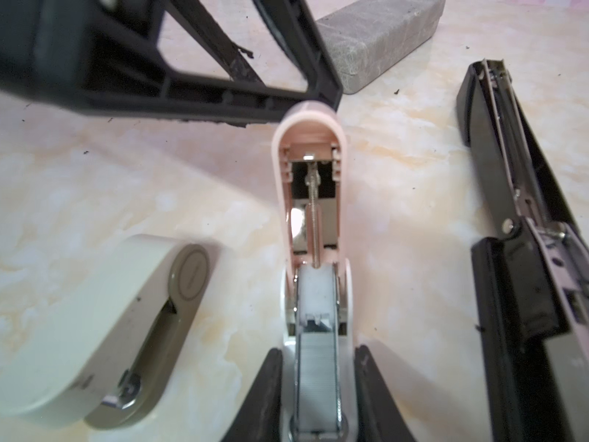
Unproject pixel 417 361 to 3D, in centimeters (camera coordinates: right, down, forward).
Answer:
(4.9, 5.2, 9.4)

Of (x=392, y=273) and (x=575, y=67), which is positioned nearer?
(x=392, y=273)

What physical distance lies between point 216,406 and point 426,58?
30.4 centimetres

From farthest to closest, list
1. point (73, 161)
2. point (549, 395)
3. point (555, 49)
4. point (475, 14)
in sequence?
point (475, 14) > point (555, 49) > point (73, 161) > point (549, 395)

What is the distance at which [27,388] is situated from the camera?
70 millimetres

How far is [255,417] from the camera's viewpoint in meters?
0.06

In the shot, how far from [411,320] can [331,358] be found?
0.144 ft

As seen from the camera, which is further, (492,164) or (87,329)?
(492,164)

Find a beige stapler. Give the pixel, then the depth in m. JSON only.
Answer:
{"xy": [110, 325], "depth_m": 0.081}

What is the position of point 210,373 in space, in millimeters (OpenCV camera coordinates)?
(-33, 58, 103)

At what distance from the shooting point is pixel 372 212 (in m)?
0.14

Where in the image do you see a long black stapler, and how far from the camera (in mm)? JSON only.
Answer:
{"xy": [538, 249], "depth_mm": 85}

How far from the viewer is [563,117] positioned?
166 mm

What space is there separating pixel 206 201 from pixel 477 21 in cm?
36.3

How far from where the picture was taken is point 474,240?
0.395 feet

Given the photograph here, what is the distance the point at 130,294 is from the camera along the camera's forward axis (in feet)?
0.29

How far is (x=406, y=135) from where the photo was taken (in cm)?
17.3

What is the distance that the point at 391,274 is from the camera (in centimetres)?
11.5

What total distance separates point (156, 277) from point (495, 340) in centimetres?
13.0
